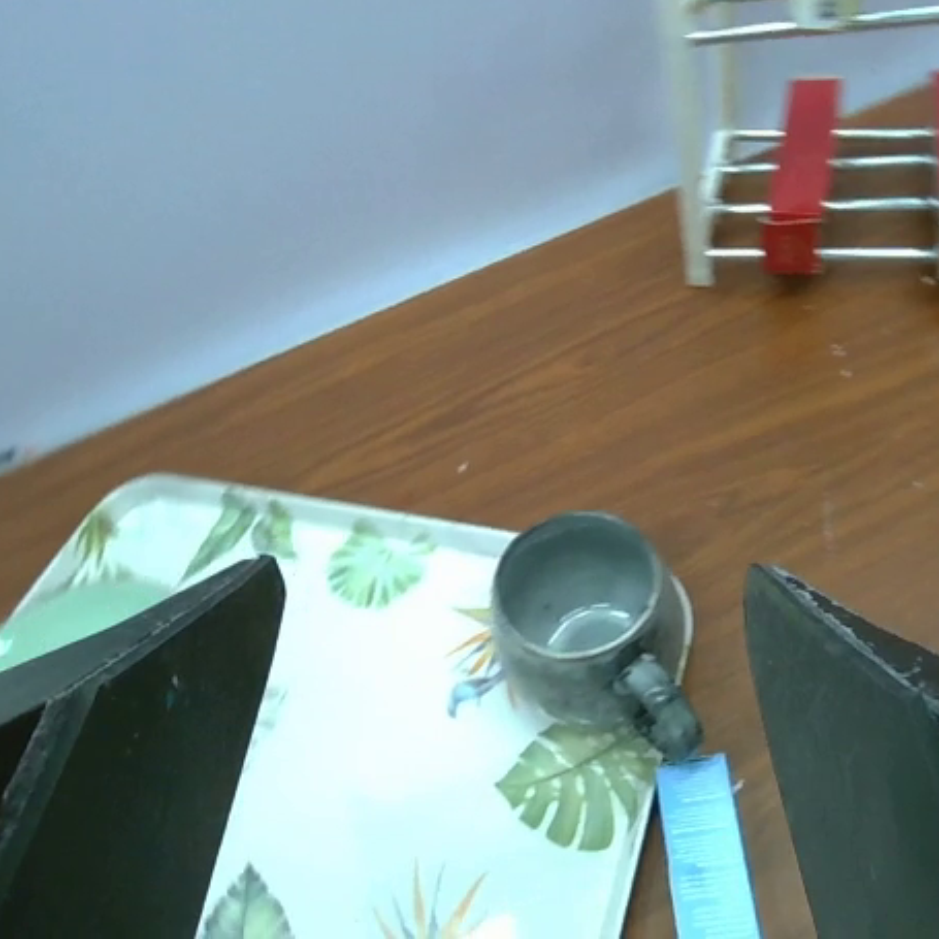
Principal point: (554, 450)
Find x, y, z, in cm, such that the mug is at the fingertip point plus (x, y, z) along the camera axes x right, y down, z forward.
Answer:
[2.5, 5.1, 29.4]
